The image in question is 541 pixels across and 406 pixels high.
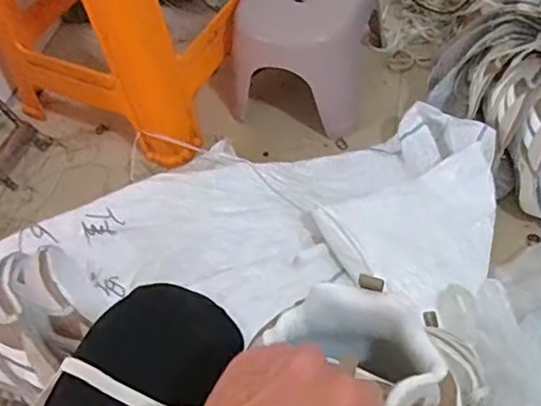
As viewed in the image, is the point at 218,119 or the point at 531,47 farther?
the point at 218,119

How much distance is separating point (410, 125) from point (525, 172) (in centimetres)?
18.4

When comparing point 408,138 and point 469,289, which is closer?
point 469,289

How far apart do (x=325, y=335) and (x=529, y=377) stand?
0.355 m

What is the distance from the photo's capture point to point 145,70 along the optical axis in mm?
881

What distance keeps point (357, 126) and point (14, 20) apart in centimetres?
60.4

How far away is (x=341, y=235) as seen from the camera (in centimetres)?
79.1

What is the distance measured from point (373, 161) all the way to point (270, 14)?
11.86 inches

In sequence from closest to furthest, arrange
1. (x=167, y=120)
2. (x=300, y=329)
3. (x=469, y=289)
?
(x=300, y=329) → (x=469, y=289) → (x=167, y=120)

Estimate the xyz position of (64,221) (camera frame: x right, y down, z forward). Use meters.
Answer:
(-0.265, 0.024, 0.766)

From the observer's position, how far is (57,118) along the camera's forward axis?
1.054 metres

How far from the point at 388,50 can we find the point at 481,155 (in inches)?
14.74

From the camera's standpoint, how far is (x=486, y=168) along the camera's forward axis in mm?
794

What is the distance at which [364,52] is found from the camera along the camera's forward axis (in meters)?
1.069

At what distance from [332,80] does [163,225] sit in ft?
1.271

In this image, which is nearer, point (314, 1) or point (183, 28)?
point (314, 1)

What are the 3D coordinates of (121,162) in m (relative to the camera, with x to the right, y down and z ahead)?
(-0.251, -0.070, 0.996)

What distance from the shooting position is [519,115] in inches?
31.94

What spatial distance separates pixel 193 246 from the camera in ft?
2.555

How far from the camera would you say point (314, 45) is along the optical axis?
94.9cm

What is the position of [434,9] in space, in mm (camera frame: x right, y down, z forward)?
(326, -385, 1115)

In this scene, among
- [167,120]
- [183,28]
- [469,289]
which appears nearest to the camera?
[469,289]

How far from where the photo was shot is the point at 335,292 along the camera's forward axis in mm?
381
